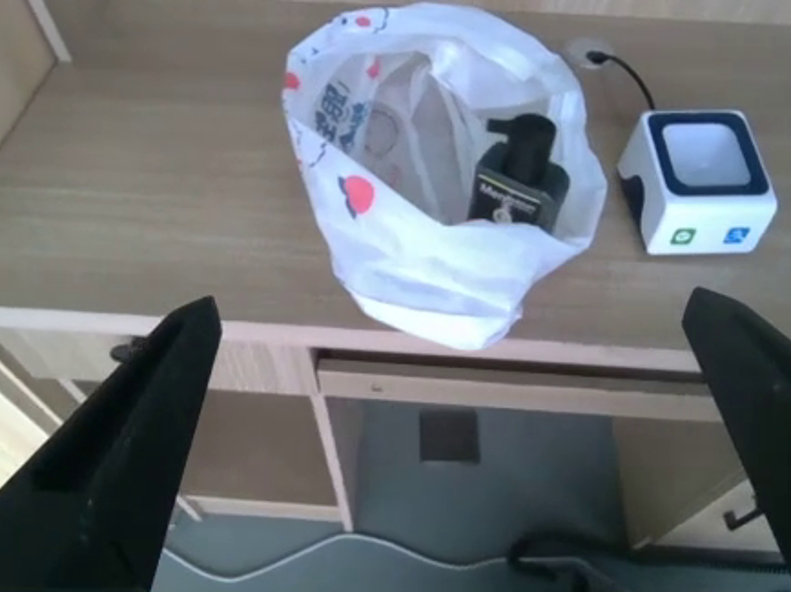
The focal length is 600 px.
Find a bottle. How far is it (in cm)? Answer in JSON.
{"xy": [522, 183], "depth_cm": 40.8}
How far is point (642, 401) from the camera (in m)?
0.570
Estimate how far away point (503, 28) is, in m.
0.543
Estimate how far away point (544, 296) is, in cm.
48.2
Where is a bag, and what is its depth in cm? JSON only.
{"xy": [403, 73], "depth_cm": 60.0}
